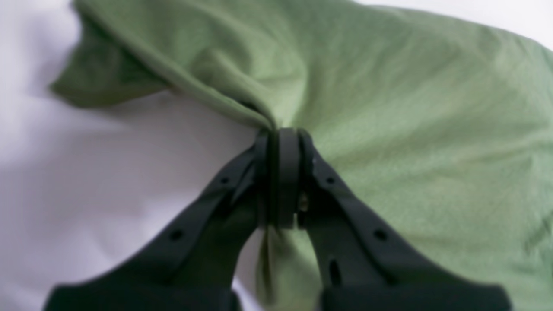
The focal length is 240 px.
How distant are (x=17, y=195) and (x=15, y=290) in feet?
0.161

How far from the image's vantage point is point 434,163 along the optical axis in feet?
0.557

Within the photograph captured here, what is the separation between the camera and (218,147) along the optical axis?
15.2 centimetres

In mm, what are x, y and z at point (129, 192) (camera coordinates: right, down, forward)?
(-89, 20, 136)

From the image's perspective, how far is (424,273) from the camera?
0.170 feet

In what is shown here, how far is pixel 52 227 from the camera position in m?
0.125

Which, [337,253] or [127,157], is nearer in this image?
[337,253]

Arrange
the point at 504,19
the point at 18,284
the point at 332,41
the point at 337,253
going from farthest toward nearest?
the point at 504,19 → the point at 332,41 → the point at 18,284 → the point at 337,253

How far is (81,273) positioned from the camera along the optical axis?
0.125 m

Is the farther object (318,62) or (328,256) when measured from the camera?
(318,62)

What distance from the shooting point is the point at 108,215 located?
0.433 ft

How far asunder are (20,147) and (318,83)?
0.178 metres

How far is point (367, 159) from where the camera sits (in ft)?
0.513

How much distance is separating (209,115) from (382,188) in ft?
0.410

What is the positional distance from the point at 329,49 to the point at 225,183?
0.132 meters

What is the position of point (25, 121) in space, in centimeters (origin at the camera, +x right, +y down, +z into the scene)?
(-14.4, -2.1, 12.9)

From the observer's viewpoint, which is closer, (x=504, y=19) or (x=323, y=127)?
(x=323, y=127)

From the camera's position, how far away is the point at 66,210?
128 mm

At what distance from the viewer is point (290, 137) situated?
0.100 metres

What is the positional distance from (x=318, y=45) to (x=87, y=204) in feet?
0.576

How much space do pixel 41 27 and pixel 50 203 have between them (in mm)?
105

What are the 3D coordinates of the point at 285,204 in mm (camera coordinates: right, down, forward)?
(2, 19, 96)

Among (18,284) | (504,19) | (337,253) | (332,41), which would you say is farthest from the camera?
(504,19)
